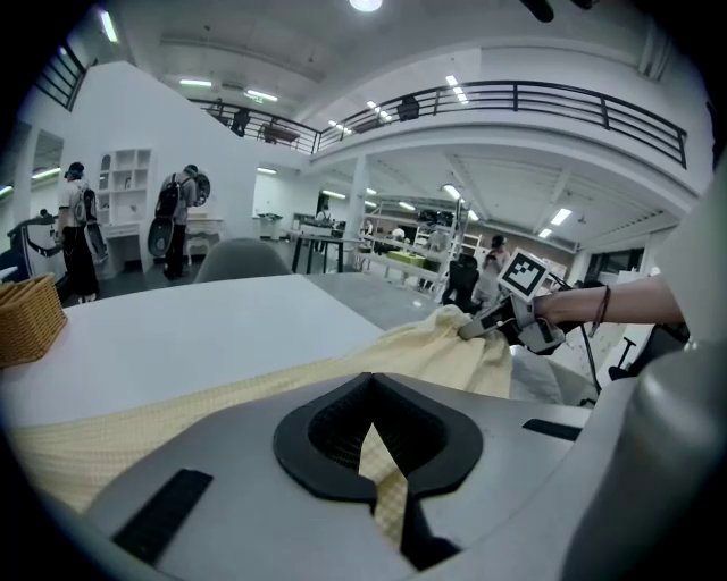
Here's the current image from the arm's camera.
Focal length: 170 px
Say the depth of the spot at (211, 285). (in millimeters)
311 mm.

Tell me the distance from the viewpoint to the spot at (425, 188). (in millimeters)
4520 mm.

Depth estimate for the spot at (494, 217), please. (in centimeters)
514 cm.

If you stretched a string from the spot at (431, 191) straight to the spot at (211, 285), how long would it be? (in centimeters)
547 cm.

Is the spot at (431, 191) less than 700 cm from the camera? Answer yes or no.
Yes.

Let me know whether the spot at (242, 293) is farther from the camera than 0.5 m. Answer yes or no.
No.

